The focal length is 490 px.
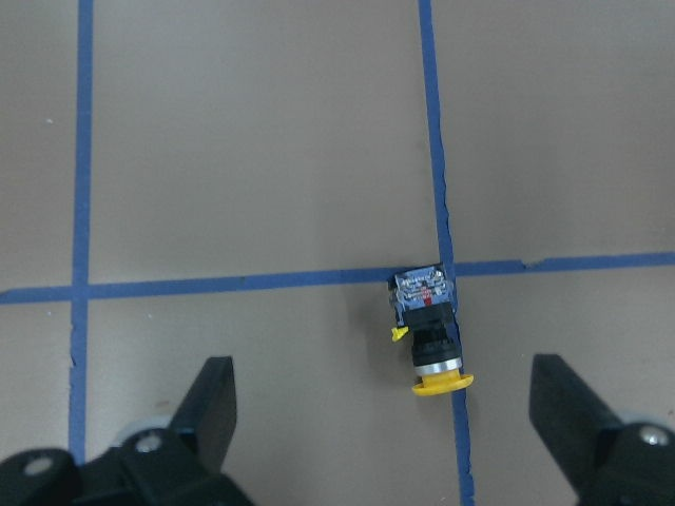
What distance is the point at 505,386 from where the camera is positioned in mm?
330

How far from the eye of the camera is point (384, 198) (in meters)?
0.340

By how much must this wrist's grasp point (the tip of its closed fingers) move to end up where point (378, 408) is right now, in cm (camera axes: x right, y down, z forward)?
(0.9, 6.3, 15.9)

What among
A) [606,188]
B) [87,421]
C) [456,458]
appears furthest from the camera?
[606,188]

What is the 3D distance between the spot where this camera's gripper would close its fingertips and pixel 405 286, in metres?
0.148

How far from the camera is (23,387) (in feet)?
0.974

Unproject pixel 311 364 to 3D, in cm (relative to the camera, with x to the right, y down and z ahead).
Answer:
(-2.2, 7.3, 31.8)

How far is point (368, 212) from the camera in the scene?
0.337m

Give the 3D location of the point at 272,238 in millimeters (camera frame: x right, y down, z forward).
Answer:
(-49, -8, 327)

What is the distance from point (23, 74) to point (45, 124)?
0.039 meters

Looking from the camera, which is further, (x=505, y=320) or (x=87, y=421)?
(x=505, y=320)

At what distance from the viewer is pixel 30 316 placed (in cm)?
30.3

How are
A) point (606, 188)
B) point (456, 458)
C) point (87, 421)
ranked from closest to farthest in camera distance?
point (87, 421)
point (456, 458)
point (606, 188)

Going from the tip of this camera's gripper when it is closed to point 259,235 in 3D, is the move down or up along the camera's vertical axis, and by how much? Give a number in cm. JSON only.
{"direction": "up", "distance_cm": 4.9}

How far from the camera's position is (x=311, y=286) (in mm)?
325

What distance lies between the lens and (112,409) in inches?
11.84

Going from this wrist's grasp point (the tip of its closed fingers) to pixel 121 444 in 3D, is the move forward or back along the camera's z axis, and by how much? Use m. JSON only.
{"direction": "back", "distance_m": 0.061}

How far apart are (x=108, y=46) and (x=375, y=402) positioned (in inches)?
11.74

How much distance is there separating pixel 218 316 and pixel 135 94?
0.525 feet

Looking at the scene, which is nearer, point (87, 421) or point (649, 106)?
point (87, 421)

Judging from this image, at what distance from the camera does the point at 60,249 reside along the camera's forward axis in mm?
311

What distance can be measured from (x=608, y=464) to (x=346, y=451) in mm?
240

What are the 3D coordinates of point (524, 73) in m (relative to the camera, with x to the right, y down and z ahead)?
(0.133, -0.132, 0.366)

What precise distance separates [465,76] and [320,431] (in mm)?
268

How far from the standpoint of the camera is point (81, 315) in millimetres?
307

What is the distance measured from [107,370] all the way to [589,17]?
0.427m

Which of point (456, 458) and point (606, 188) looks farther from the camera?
point (606, 188)
